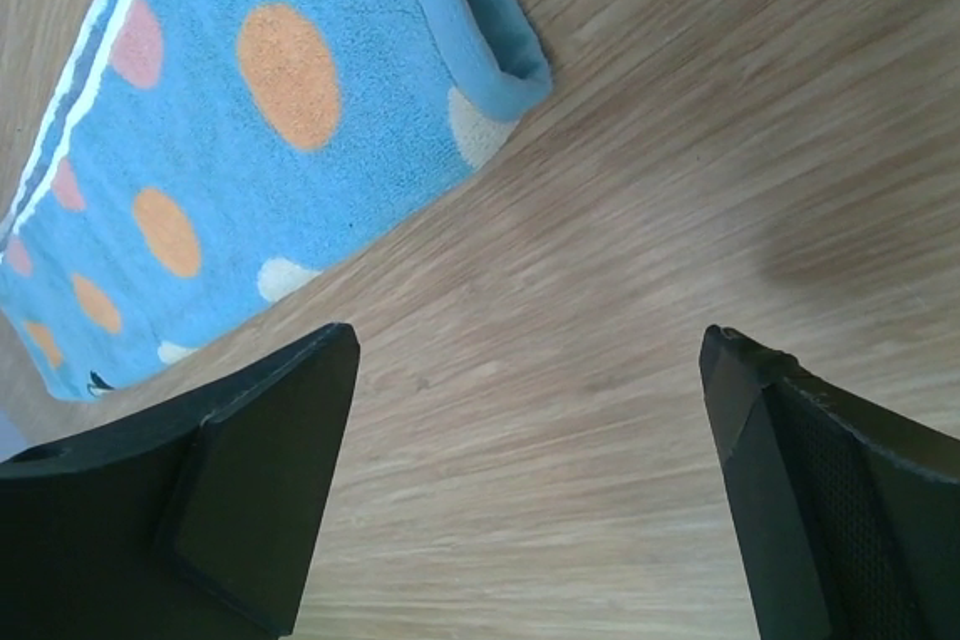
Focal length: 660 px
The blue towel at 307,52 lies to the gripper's left.
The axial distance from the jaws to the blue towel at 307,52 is 0.092 metres.
